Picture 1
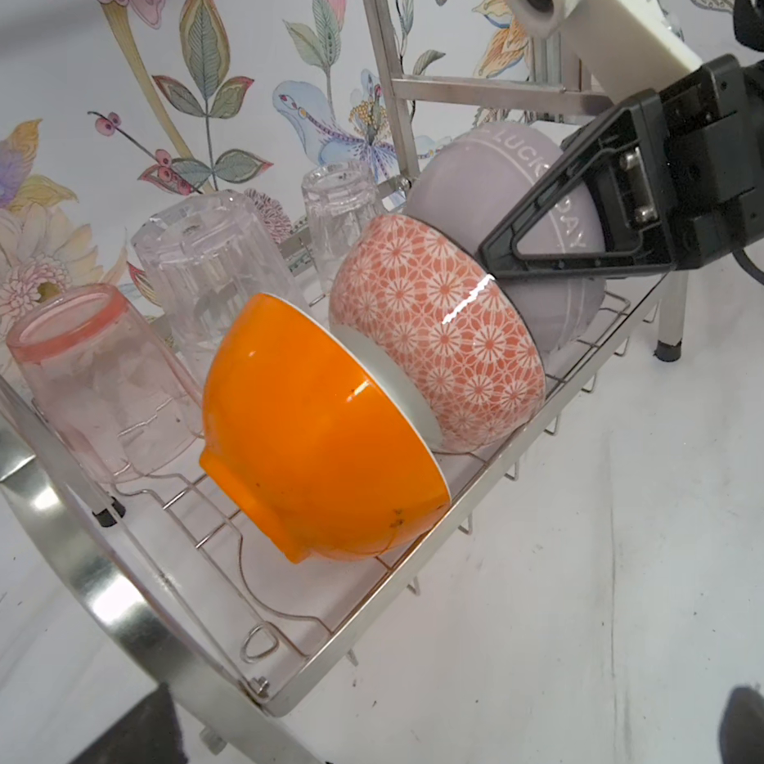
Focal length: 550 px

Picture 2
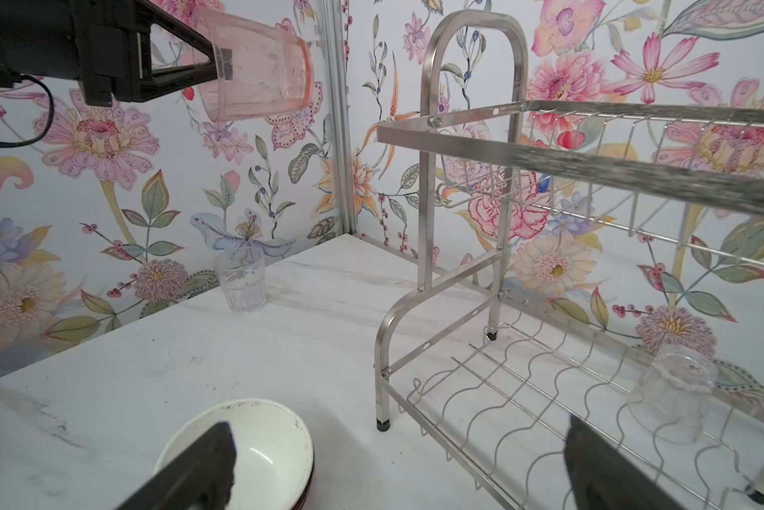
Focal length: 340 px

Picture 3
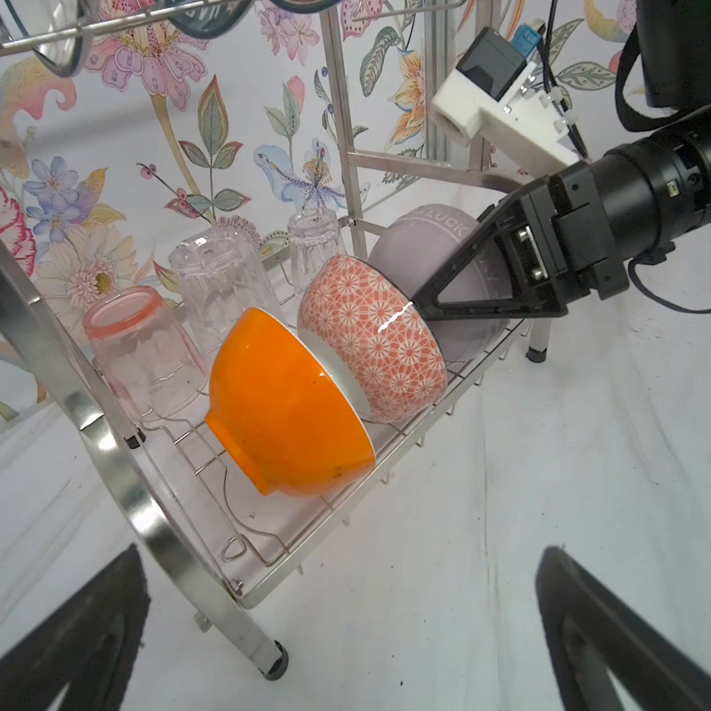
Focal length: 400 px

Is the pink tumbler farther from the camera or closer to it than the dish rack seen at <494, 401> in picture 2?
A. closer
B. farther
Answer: A
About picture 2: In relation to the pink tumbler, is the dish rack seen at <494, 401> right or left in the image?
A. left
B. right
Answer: B
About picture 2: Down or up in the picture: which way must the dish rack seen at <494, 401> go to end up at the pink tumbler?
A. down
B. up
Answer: B
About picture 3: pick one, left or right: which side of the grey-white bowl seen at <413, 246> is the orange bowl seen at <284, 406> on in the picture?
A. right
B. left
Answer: B
